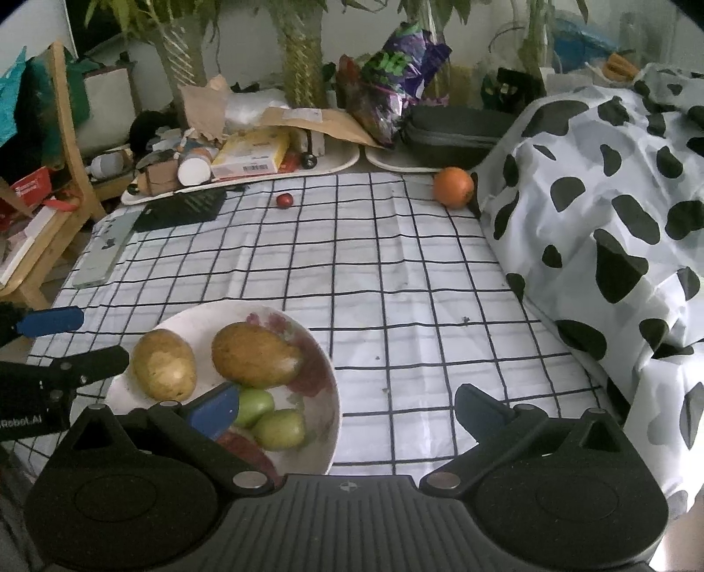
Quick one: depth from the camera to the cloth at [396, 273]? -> 0.324 m
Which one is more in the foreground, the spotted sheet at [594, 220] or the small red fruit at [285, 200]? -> the spotted sheet
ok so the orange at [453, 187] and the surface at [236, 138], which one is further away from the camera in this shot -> the surface at [236, 138]
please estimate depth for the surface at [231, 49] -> 0.777 m
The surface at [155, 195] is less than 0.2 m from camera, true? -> no
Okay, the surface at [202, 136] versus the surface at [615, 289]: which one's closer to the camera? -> the surface at [615, 289]
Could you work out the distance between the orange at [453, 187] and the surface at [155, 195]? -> 0.441 m
